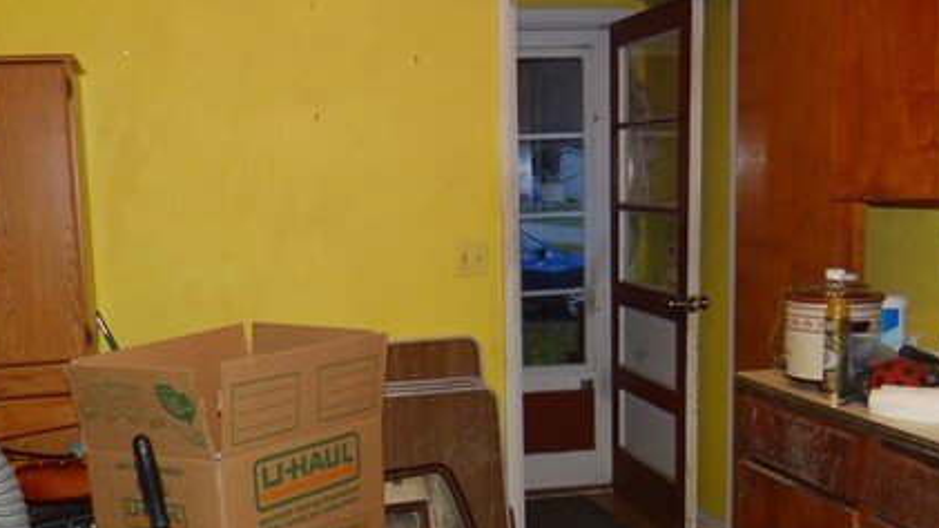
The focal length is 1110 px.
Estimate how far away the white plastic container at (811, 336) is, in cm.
272.1
